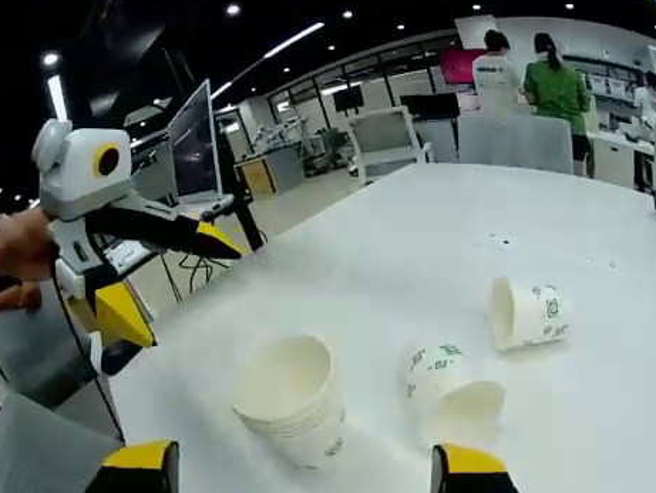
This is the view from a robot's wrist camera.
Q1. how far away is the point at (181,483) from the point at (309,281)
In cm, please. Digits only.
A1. 35.5

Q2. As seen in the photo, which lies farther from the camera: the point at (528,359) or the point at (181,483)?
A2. point at (528,359)

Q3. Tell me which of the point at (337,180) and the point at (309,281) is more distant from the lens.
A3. point at (337,180)

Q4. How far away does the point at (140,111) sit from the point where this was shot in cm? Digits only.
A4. 404.1

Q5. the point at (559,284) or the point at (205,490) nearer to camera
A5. point at (205,490)

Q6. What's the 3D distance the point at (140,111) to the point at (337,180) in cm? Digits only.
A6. 359.6

